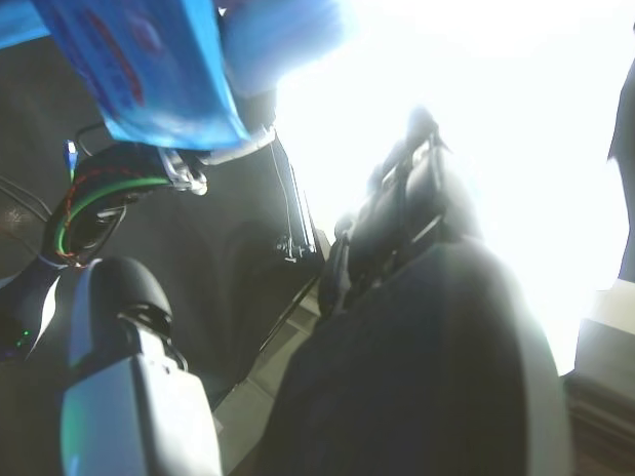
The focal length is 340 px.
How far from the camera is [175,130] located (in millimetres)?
149

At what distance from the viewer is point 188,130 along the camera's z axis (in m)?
0.14

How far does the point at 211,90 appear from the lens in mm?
129

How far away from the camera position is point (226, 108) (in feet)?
0.43
